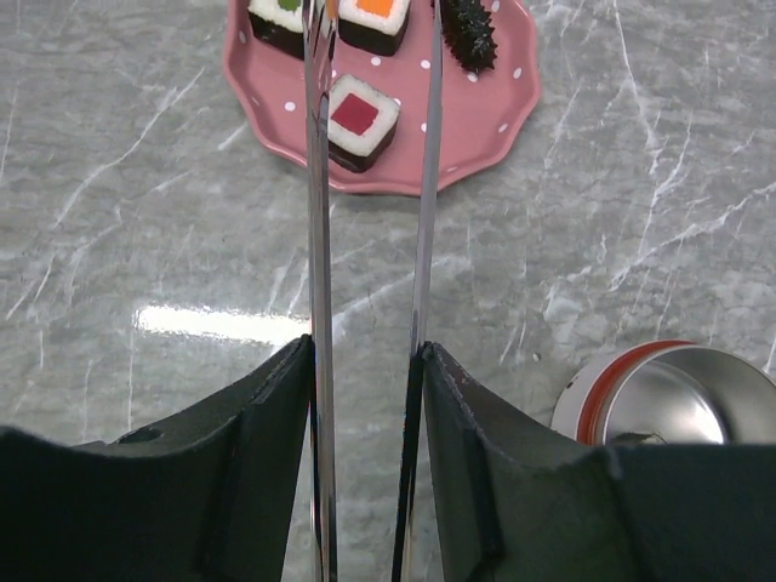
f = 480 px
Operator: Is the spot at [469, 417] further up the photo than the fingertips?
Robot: No
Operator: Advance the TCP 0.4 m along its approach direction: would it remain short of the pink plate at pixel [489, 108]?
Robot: No
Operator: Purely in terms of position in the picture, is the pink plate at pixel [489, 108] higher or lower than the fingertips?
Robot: Higher
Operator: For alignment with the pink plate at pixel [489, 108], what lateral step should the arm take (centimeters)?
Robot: 6.9 to the right
